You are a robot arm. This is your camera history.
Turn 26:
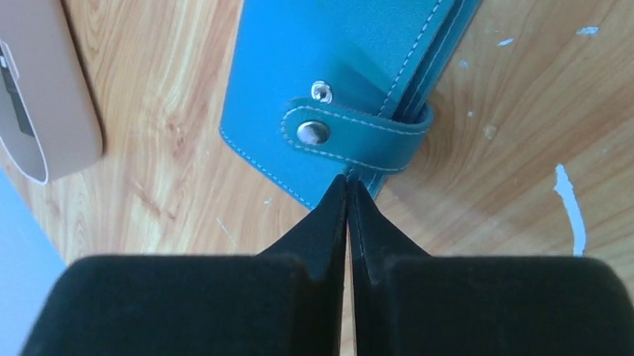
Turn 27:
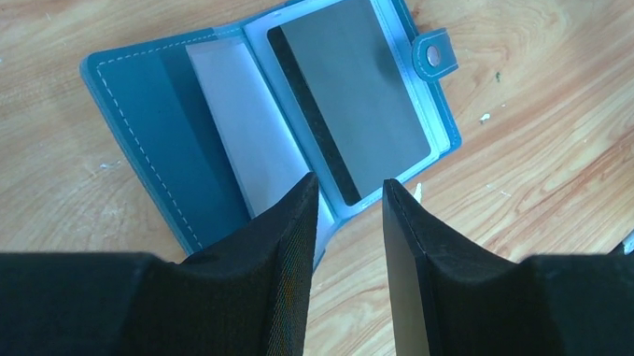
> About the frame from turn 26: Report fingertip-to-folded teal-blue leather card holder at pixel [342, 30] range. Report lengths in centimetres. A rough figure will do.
Roughly 6 cm
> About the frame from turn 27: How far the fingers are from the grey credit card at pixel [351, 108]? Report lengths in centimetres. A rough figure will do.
Roughly 5 cm
